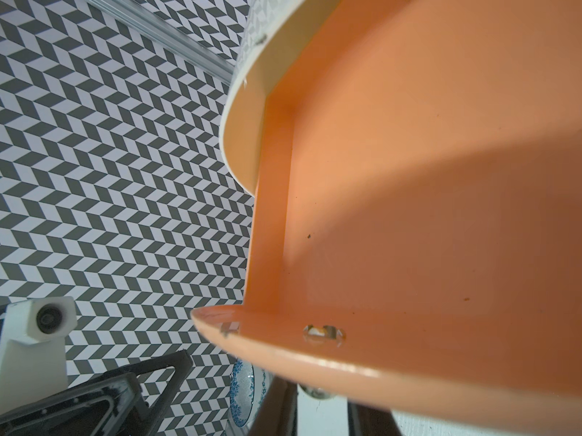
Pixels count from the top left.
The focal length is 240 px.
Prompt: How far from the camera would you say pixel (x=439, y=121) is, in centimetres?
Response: about 8.8cm

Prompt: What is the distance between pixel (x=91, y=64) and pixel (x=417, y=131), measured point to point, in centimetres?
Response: about 59.2cm

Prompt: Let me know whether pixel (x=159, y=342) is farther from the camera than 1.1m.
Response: no

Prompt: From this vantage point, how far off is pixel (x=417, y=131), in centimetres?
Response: about 9.3cm

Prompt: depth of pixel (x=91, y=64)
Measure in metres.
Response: about 0.463m

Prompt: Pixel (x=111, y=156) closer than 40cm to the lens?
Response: no

